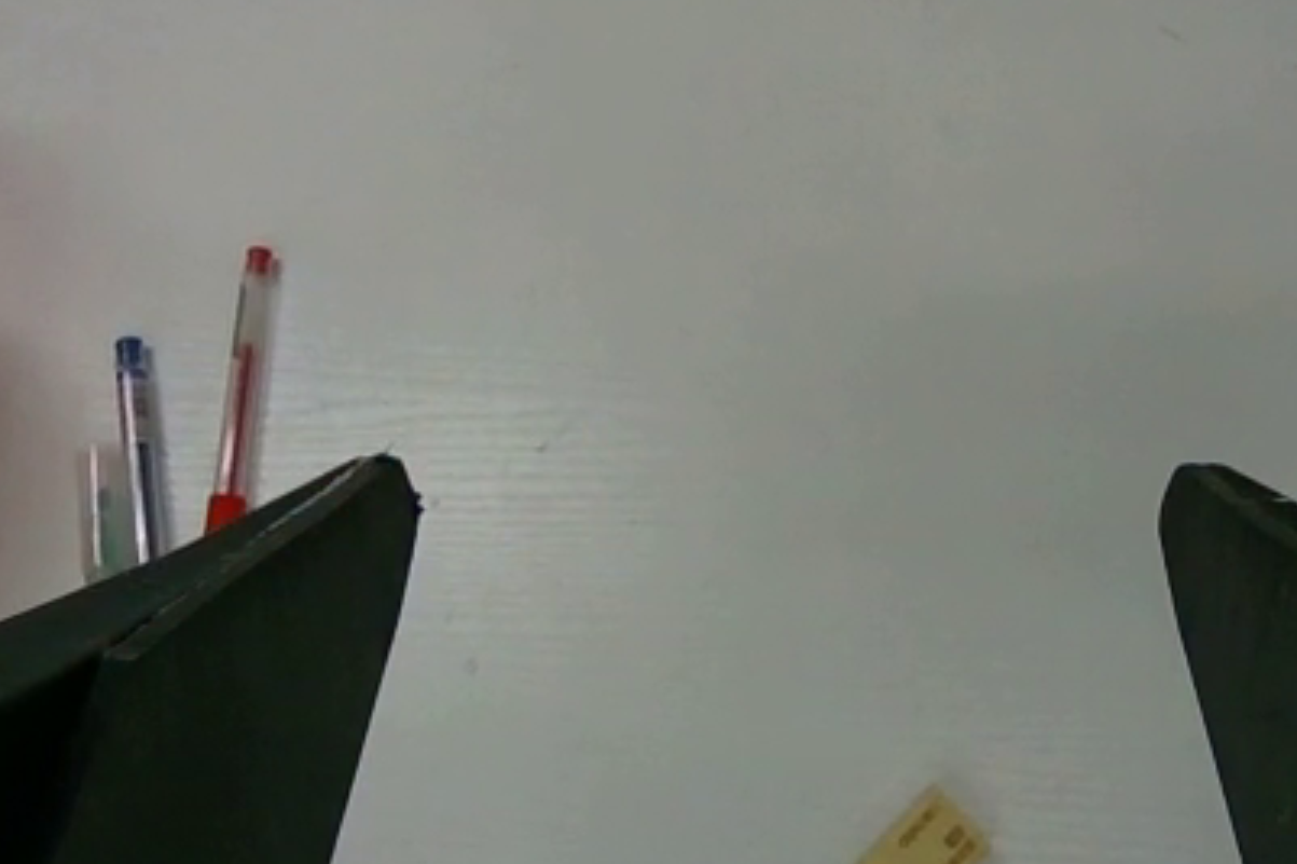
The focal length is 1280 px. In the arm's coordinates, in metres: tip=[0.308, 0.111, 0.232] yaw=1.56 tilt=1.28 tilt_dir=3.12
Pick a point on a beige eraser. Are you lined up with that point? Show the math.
Beige eraser: pixel (920, 862)
Spot straight below the gripper: (774, 724)
Offset right in the image ≈ 0.038 m
Offset up in the image ≈ -0.037 m
Image right, in the arm's axes = (cos(yaw), sin(yaw)) = (cos(1.56), sin(1.56)) = (0.011, 1.000)
Image up, in the arm's axes = (-sin(yaw), cos(yaw)) = (-1.000, 0.011)
Move = offset right × image right + offset up × image up = 0.038 × (0.011, 1.000) + (-0.037) × (-1.000, 0.011) = (0.037, 0.038) m
Goal = tip + move = (0.308, 0.111) + (0.037, 0.038) = (0.345, 0.149) m
Distance to move = √(0.037² + 0.038²) = 0.053 m
Lined up (within 0.02 m)? 0.053 ≥ 0.02, so no
